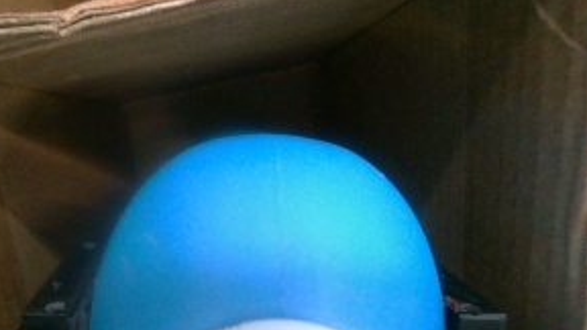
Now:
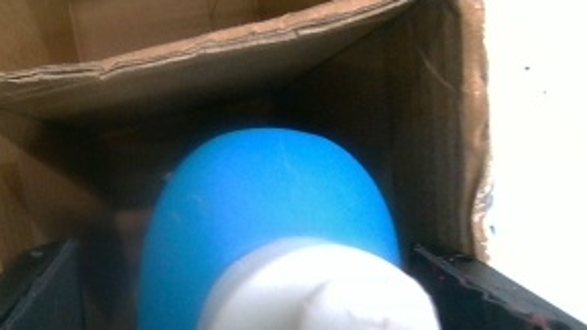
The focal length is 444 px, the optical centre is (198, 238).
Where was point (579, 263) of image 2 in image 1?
out of view
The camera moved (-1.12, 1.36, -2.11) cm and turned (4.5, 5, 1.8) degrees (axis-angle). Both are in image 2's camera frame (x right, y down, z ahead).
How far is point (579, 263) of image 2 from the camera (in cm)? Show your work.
In image 1: out of view, so can't triangulate
Depth by eye ≈ 25.6 cm
